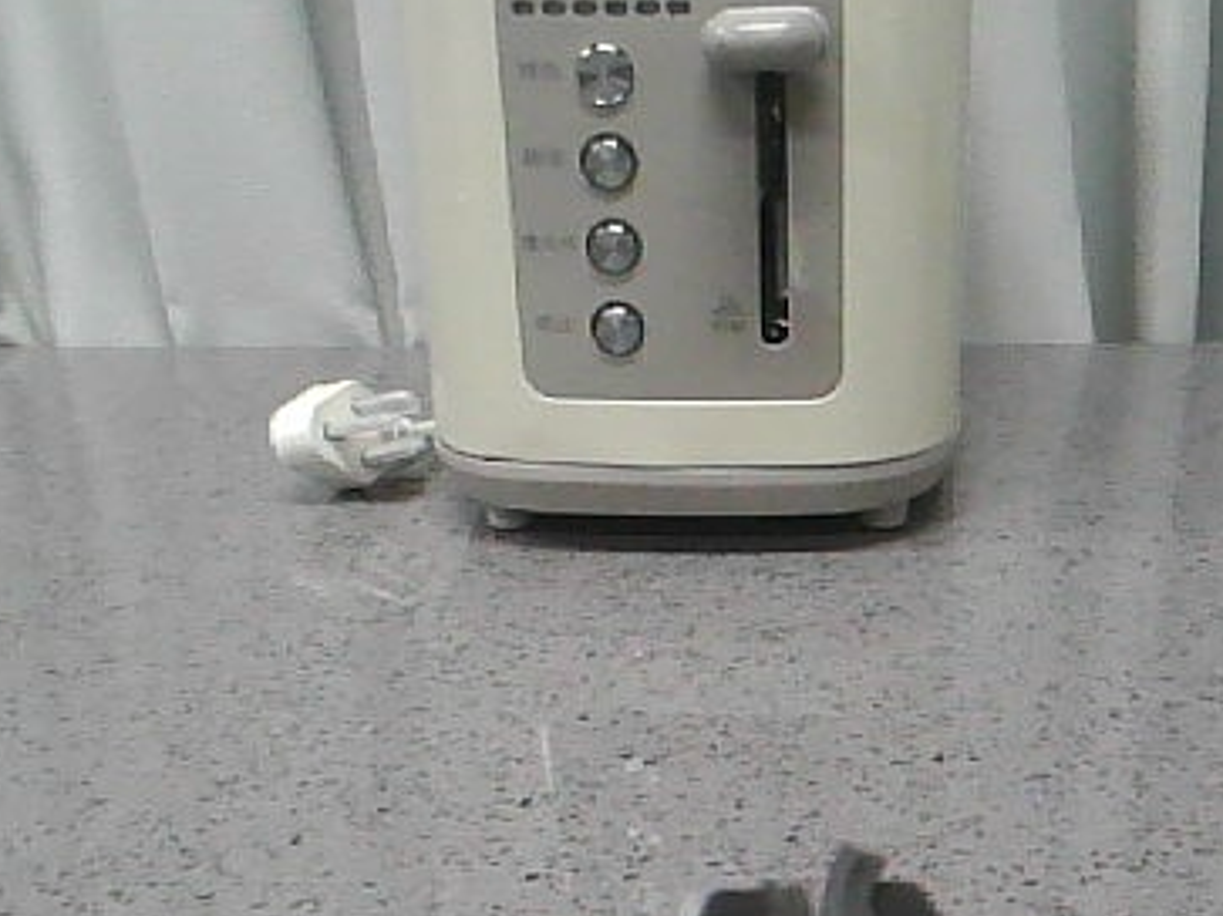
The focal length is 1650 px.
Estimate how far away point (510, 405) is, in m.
0.436
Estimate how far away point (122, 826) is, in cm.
31.9
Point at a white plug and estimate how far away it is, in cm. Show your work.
Pixel: (348, 432)
Edge pixels: (352, 382), (352, 486)
Size in pixels = 486 - 382 = 104 px
Actual size ≈ 3.2 cm
Depth = focal length × actual size / size in pixels = 1650 × 3.2 / 104 = 50.8 cm
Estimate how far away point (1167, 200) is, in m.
0.668
